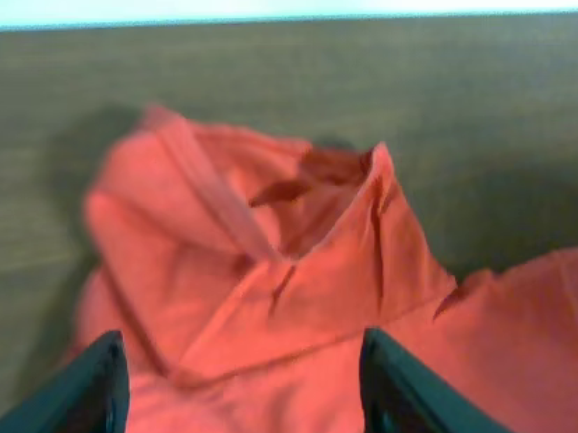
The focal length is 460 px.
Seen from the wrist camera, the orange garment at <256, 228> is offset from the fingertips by 0.5 centimeters right.
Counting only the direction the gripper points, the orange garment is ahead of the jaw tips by 12.4 centimeters.
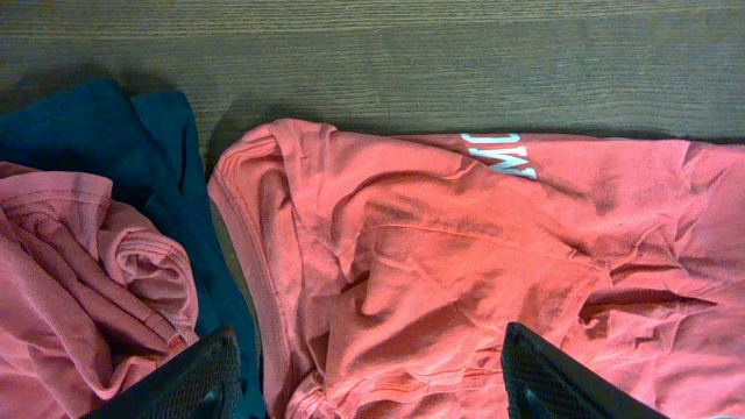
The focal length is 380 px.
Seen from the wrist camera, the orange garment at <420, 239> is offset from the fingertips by 3.4 centimeters right.
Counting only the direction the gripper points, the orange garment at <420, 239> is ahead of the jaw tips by 16.5 centimeters.
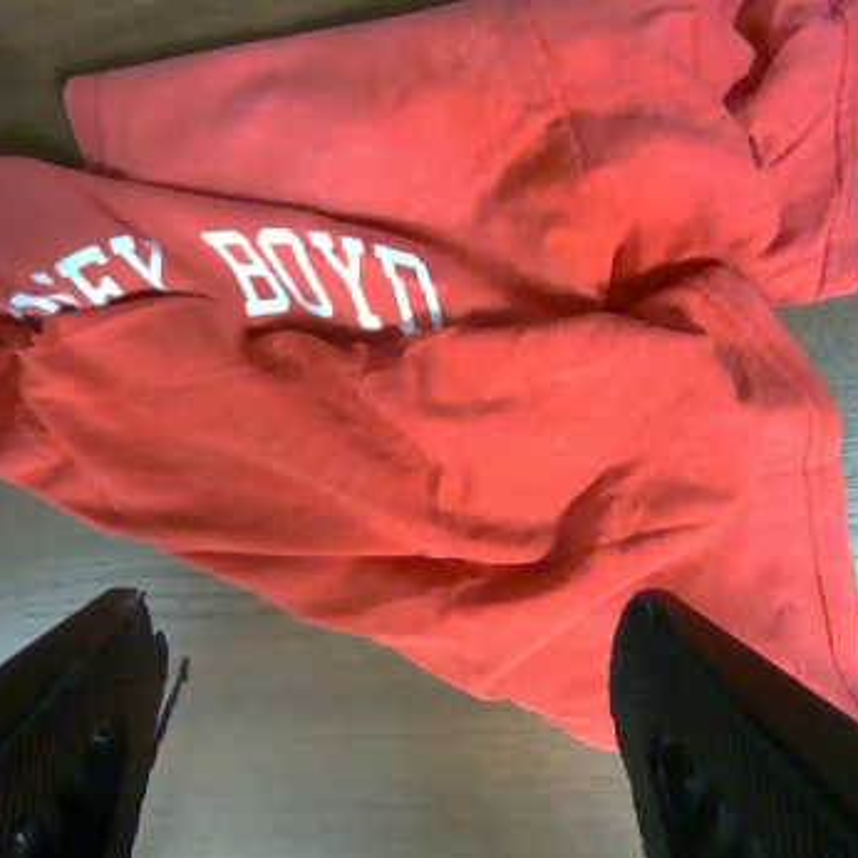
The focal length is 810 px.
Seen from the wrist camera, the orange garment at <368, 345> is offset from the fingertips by 0.8 centimeters left.
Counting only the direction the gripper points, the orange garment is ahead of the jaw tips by 24.1 centimeters.
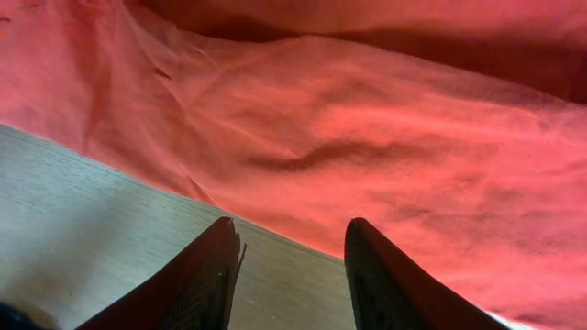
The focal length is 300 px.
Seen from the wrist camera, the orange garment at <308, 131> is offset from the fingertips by 0.9 centimeters right.
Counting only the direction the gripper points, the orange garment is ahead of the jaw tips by 8.3 centimeters.
